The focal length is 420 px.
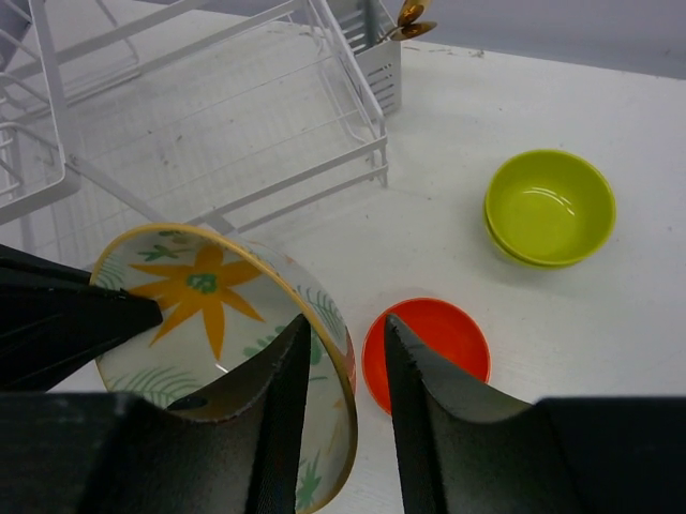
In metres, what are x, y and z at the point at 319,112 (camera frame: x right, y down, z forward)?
(-0.040, -0.190, 0.529)

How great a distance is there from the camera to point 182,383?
0.20m

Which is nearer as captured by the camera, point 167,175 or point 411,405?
point 411,405

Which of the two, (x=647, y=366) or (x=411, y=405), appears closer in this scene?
(x=411, y=405)

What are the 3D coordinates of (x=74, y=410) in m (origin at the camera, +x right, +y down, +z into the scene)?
(-0.022, 0.012, 0.034)

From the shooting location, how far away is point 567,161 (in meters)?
0.40

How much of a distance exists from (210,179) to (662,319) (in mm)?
520

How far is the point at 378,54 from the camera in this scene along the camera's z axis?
16.22 inches

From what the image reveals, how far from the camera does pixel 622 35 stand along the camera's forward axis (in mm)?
482

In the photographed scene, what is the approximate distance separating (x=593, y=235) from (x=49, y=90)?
445 millimetres

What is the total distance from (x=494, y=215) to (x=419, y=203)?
0.09 m

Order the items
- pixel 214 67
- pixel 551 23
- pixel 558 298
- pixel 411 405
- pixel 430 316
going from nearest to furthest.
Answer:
pixel 411 405 → pixel 430 316 → pixel 558 298 → pixel 551 23 → pixel 214 67

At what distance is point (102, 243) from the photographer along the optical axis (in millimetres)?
508

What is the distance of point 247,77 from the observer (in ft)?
1.83

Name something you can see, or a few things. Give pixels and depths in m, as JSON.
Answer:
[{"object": "bowl", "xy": [205, 311], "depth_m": 0.193}]

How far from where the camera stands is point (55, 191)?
0.837 feet

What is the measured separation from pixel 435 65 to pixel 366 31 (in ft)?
0.39

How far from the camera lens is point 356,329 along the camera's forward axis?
0.45 m
